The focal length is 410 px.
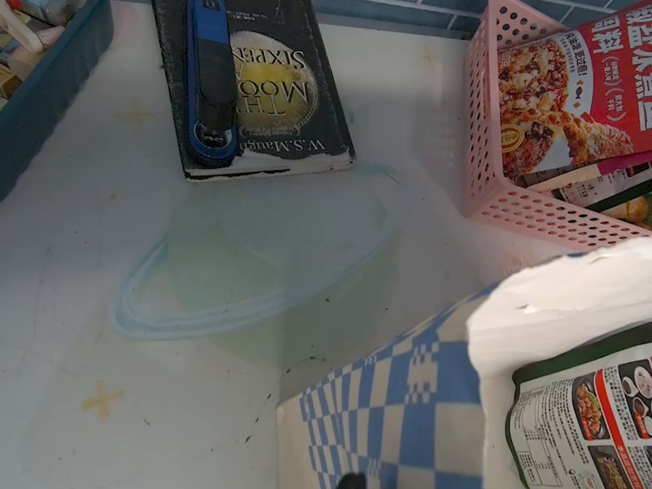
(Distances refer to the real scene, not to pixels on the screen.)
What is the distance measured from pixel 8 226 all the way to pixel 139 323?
0.11 m

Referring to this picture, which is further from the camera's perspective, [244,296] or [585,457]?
[244,296]

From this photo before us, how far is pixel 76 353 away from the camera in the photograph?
1.034 ft

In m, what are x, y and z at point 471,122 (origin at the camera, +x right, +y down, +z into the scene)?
(0.170, -0.132, 0.448)

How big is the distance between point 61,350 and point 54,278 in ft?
0.16

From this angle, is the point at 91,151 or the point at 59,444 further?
the point at 91,151

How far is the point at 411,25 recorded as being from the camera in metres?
0.53

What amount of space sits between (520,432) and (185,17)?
1.457 feet

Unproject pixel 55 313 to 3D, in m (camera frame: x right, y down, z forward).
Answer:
(-0.177, 0.044, 0.321)

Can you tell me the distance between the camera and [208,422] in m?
0.32

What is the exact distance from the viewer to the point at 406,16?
51.5cm

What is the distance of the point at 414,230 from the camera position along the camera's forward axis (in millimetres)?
405

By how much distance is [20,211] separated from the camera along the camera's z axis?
33.9 cm

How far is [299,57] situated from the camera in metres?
0.42

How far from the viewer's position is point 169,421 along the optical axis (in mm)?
311

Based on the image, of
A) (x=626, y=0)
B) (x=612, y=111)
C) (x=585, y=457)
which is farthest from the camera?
(x=626, y=0)

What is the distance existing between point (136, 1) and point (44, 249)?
0.785ft

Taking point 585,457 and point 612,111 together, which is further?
point 612,111

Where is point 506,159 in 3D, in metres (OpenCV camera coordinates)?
(0.196, -0.085, 0.409)

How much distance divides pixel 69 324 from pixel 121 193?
9.7 centimetres

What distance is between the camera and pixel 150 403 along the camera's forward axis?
313mm

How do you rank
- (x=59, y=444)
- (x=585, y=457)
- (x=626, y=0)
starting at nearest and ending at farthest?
(x=585, y=457), (x=59, y=444), (x=626, y=0)

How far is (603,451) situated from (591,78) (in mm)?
332
